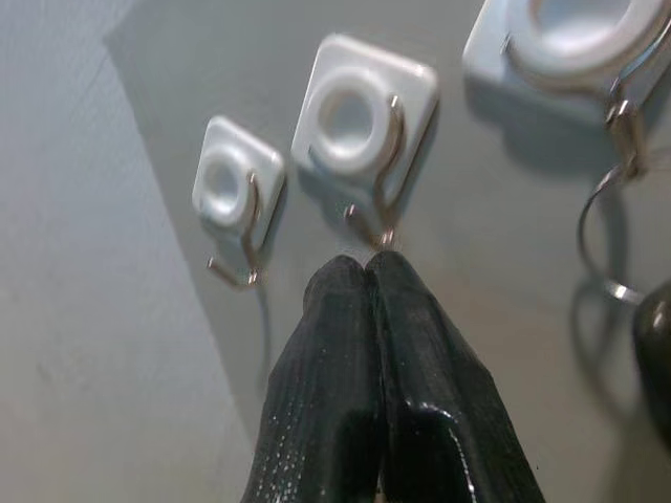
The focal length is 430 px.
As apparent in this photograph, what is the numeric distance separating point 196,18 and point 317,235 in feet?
0.314

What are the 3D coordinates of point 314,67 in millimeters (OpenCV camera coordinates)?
(-6, -53, 125)

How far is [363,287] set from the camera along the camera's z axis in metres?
0.075

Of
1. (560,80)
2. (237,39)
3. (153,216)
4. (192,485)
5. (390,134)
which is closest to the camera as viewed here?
(560,80)

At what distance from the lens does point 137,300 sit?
0.237m

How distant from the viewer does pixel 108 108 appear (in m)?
0.214

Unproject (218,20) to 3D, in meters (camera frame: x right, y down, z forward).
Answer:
(-0.042, -0.082, 0.154)

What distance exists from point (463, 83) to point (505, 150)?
0.066ft

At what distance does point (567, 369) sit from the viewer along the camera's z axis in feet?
0.355

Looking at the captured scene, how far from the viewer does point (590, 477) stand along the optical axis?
4.32 inches

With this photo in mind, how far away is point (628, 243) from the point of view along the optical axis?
0.095 metres

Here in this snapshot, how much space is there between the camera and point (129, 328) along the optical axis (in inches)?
9.80

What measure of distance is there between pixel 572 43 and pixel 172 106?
15.4cm

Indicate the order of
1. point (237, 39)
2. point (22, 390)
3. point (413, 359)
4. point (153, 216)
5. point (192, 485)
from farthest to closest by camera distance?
point (22, 390), point (192, 485), point (153, 216), point (237, 39), point (413, 359)

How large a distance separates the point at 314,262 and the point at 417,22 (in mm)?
82

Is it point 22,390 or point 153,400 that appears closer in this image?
point 153,400

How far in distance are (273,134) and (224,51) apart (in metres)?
0.037

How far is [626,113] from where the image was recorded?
0.282ft

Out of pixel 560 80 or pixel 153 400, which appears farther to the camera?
pixel 153 400

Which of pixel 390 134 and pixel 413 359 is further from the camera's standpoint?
pixel 390 134

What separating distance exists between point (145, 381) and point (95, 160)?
0.130 m

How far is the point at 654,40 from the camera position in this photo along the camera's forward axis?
0.080 m

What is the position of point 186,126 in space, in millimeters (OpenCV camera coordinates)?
(-63, -51, 179)
